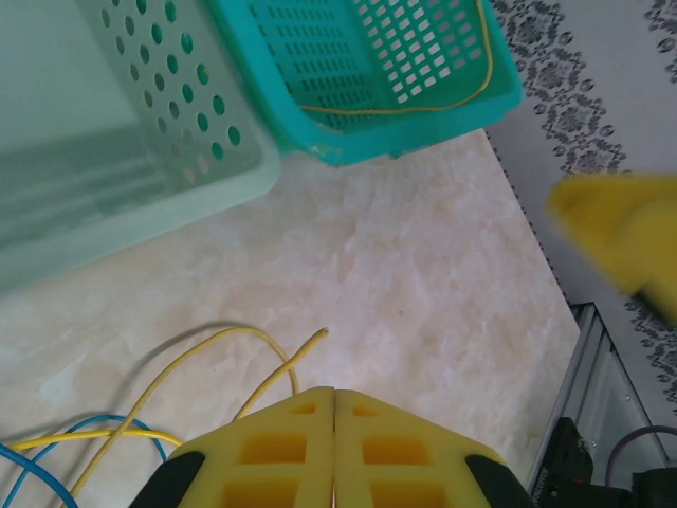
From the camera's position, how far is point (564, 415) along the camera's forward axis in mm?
456

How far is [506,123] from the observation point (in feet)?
1.826

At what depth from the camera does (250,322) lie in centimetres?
24.1

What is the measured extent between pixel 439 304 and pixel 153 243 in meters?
0.240

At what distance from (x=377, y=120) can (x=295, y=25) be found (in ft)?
0.325

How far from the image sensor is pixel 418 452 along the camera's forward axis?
70 millimetres

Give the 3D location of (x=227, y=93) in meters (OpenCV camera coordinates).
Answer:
(-0.043, -0.069, 0.174)

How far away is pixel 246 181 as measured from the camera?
0.163 metres

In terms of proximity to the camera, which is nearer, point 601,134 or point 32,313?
point 32,313

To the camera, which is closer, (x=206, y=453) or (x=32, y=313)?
(x=206, y=453)

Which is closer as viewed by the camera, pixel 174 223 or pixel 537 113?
pixel 174 223

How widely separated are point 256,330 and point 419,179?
0.227m

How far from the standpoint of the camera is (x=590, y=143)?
20.04 inches

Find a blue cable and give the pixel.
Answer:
[44, 451]

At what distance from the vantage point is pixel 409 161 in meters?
0.386

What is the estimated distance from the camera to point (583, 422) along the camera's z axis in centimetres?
48.1

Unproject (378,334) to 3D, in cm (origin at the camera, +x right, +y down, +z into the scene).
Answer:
(3.4, 5.7, 30.5)

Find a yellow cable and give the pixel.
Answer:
[212, 338]

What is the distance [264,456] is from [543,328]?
0.478 m
